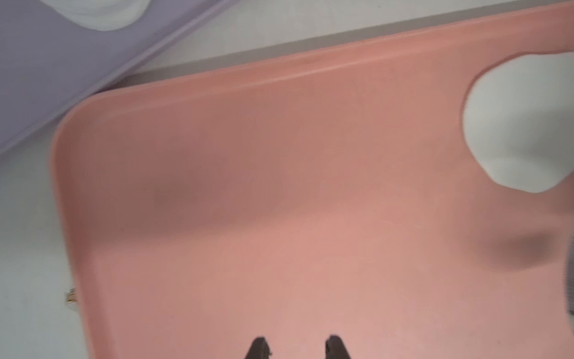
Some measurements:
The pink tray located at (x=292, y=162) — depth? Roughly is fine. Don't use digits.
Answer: One hundred ninety millimetres
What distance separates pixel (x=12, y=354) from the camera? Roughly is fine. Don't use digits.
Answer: One hundred seventy millimetres
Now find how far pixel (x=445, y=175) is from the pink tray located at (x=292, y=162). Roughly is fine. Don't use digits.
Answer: Ninety-eight millimetres
